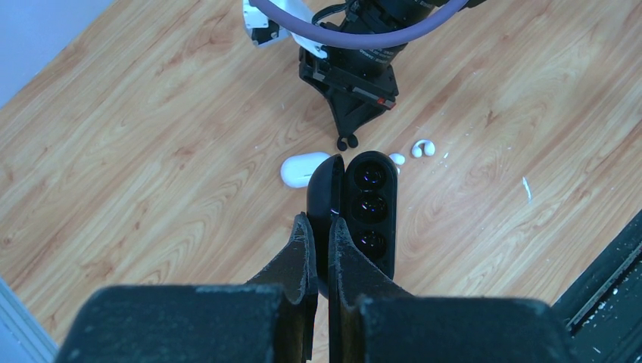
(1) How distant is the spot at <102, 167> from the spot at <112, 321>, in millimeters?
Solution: Roughly 500 mm
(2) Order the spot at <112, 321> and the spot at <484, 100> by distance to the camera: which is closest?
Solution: The spot at <112, 321>
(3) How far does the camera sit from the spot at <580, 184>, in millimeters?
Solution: Roughly 399 mm
